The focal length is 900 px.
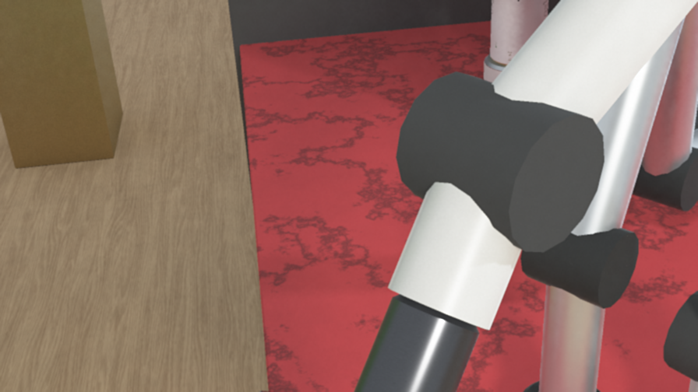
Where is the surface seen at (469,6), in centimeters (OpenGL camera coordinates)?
(19.7, 31.0, -146.7)

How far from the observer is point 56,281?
2.329m

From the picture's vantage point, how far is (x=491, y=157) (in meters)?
0.356

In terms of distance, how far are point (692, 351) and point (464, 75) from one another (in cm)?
29.4

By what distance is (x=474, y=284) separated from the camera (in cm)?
36.6

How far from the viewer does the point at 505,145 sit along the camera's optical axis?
354mm

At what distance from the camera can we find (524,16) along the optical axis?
1171mm

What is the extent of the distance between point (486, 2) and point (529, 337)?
82.7cm

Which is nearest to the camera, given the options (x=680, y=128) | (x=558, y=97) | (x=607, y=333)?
(x=558, y=97)

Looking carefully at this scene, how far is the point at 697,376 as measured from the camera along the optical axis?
1.918ft

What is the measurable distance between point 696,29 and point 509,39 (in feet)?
1.968

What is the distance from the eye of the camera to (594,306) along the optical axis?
582 mm

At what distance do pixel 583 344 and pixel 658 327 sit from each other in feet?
0.688

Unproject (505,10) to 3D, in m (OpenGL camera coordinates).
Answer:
(0.205, 0.244, -1.176)

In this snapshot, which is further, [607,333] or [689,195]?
[607,333]

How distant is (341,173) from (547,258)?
1.643 ft

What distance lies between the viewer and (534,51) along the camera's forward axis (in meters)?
0.378

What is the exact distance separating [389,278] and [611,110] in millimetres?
358

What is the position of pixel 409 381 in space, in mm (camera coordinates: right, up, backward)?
(25, -76, -365)

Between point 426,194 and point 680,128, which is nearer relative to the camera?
point 426,194

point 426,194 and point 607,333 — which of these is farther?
point 607,333

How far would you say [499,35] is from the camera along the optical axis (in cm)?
119.8

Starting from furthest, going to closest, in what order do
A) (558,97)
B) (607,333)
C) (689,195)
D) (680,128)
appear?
(607,333) → (689,195) → (680,128) → (558,97)
